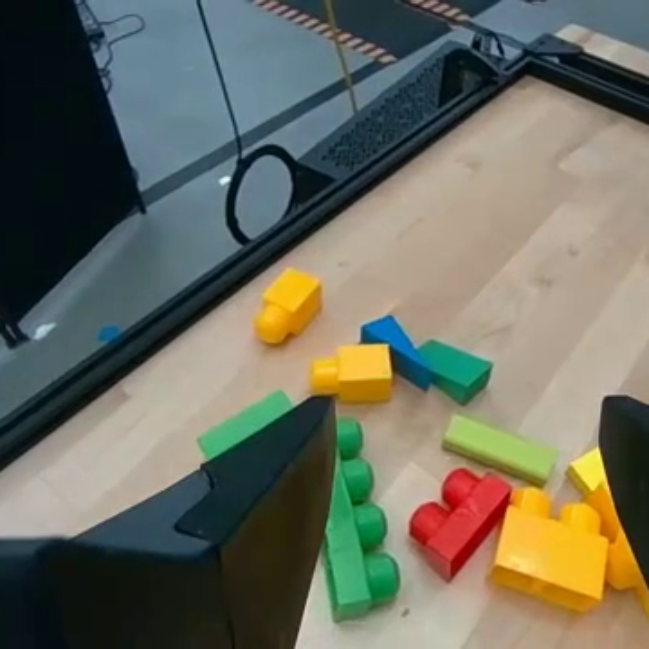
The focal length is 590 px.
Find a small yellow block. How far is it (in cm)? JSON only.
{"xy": [350, 375], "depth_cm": 41.3}
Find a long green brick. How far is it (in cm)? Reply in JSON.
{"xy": [475, 440], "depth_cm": 40.5}
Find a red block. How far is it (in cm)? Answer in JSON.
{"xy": [451, 530], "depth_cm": 34.9}
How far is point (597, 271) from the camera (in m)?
0.538
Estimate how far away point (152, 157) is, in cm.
188.7
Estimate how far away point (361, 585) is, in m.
0.325
